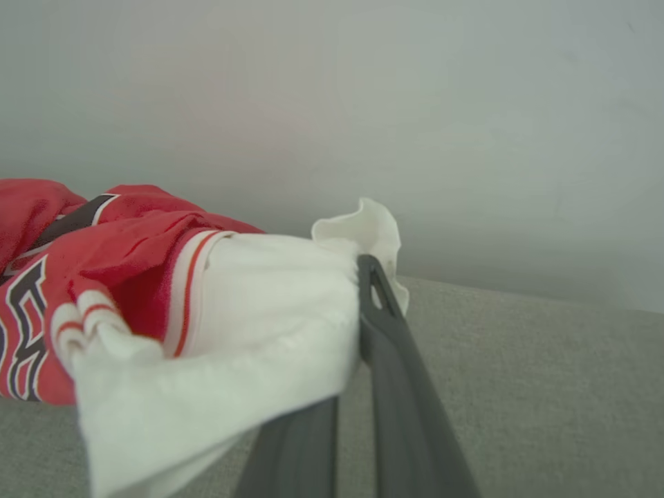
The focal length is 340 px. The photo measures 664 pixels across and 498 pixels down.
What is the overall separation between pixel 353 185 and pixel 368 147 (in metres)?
0.049

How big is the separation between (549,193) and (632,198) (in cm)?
7.4

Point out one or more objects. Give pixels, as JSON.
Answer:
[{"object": "garment", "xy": [137, 276]}]

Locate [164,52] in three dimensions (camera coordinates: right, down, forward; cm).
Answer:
(-13.0, -15.2, 26.2)

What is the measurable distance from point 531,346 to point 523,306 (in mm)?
34

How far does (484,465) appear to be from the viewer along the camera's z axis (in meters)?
0.158

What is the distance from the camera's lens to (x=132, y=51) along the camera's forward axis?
0.266 meters

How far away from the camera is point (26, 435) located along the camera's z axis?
6.53 inches

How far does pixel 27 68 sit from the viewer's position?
29.4cm

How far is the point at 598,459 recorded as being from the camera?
0.519ft

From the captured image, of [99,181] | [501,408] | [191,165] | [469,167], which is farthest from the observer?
[99,181]

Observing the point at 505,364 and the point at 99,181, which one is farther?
the point at 99,181

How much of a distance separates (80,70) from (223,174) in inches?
5.66

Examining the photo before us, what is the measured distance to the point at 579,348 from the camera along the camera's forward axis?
20.0cm

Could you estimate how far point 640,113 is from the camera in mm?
229

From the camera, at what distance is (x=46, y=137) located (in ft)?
1.180

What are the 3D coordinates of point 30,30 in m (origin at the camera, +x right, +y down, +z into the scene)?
(-0.242, -0.175, 0.265)

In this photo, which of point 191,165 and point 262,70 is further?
point 191,165
